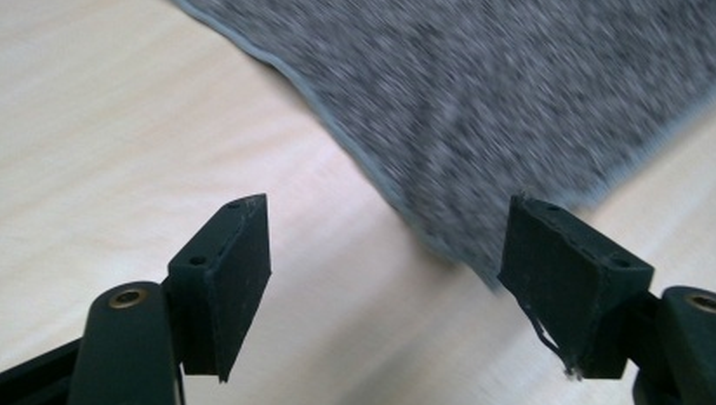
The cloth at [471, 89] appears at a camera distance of 19.1 centimeters.
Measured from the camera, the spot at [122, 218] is 16.0 centimeters away.
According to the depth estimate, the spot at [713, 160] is 16.9 centimeters from the camera.
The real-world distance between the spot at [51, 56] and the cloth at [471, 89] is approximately 23.1 centimeters.
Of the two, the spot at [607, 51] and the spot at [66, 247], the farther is the spot at [607, 51].
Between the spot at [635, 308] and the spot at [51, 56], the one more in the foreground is the spot at [635, 308].
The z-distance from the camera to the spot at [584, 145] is 17.4 centimeters.
